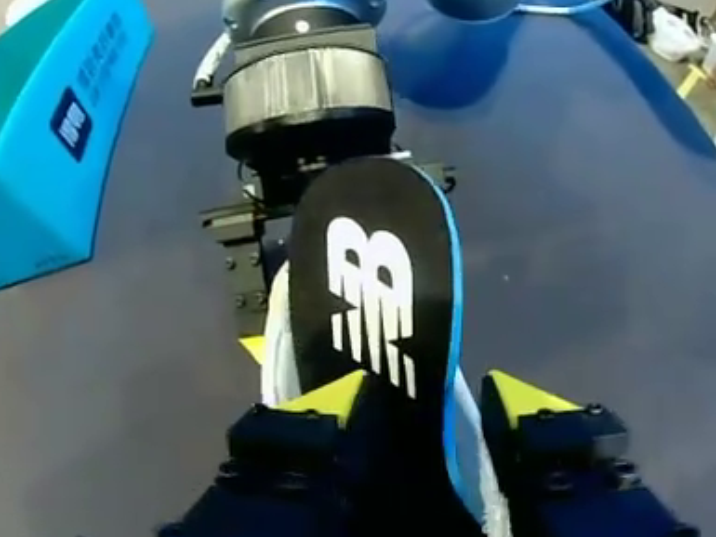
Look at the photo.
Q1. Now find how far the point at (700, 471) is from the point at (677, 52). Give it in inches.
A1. 87.3 inches.

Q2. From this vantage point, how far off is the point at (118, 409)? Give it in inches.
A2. 9.8 inches.

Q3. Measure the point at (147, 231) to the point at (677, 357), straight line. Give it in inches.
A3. 17.1 inches.

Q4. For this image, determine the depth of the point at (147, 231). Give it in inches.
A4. 12.1 inches.

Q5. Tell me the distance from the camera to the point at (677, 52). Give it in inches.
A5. 51.7 inches.

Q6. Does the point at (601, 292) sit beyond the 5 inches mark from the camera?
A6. Yes.

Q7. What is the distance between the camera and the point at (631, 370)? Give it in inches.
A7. 8.6 inches.

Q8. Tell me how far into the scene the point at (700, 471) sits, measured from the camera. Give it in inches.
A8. 6.9 inches.

